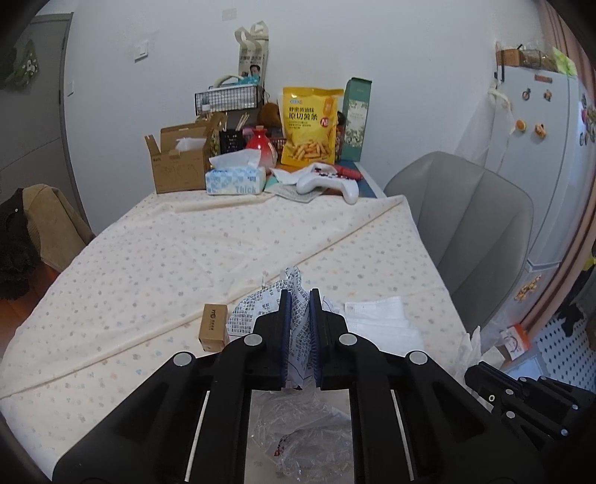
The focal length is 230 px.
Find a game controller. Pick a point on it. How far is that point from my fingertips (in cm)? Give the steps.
Where the fingertips would meet: at (297, 298), depth: about 13.1 cm
Game controller: at (309, 182), depth: about 55.1 cm
Ahead = object depth - fingertip depth = 55.1 - 13.1 = 42.0 cm
Right of the fingertips: about 2.9 cm
Down from the fingertips: about -17.3 cm
Distance = sqrt(ahead^2 + right^2 + down^2) = sqrt(42.0^2 + 2.9^2 + (-17.3)^2) = 45.5 cm
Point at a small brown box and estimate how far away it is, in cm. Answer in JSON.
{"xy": [214, 338], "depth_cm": 19.8}
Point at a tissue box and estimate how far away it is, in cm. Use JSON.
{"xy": [241, 180], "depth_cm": 51.4}
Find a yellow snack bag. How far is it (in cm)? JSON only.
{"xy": [309, 108], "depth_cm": 67.4}
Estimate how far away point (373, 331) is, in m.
0.222
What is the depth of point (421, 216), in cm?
61.0
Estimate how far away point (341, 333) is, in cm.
7.9
